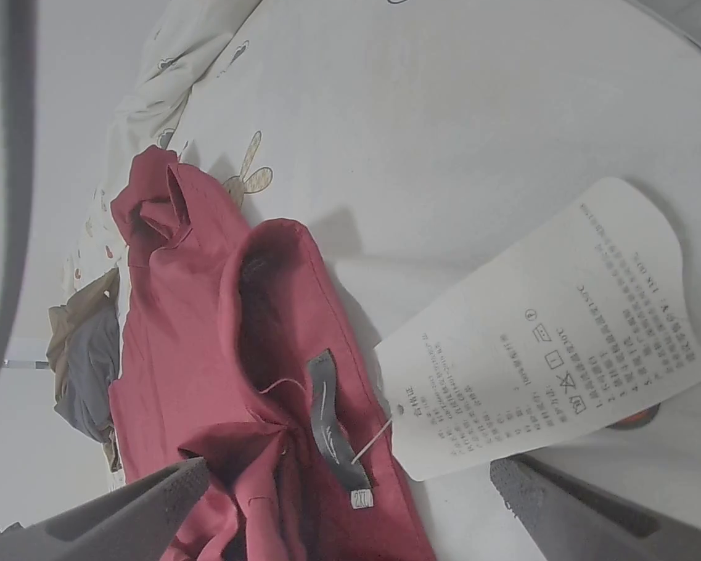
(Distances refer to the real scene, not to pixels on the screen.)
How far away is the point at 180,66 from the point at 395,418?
1.534 feet

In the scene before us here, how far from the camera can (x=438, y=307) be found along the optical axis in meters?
0.094

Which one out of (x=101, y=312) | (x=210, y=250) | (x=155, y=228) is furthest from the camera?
(x=101, y=312)

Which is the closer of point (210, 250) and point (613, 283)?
point (613, 283)

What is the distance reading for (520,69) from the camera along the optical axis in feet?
0.290

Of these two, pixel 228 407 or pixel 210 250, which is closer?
pixel 228 407

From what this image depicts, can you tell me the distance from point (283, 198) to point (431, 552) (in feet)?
0.571

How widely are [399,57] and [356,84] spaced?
2.6 centimetres

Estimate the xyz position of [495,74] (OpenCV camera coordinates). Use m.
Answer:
(0.049, -0.072, 0.095)

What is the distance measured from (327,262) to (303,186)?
1.93 inches

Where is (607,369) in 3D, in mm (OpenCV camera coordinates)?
(59, 19, 59)

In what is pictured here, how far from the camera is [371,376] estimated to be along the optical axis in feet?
0.360

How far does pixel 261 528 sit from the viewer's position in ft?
0.286

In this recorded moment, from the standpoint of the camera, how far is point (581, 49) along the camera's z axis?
74 millimetres

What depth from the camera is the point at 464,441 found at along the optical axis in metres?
0.081

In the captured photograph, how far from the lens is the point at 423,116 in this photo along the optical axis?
11.4cm

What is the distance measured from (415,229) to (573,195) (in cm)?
5.2

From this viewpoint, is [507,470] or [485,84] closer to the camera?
[507,470]

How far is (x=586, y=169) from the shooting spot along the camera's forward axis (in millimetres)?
73

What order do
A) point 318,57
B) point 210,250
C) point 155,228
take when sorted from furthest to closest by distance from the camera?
point 155,228 → point 210,250 → point 318,57

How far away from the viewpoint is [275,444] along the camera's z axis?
11.4 centimetres

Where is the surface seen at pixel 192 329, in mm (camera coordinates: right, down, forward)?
(-116, 35, 218)

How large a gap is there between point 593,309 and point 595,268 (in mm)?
10
